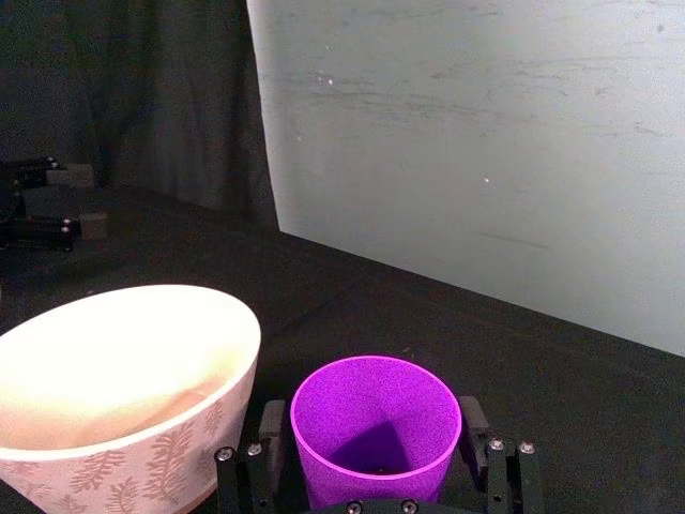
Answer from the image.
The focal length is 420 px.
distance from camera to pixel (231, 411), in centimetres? The depth is 18.8 centimetres.
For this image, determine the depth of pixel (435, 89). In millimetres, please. The camera is 677 millimetres from pixel (435, 89).
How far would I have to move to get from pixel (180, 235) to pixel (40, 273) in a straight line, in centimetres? approx 16.1 centimetres
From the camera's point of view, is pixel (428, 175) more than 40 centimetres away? yes
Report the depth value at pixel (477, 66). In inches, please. Its depth is about 24.7 inches.
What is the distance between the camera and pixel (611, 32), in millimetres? 519 millimetres, roughly.
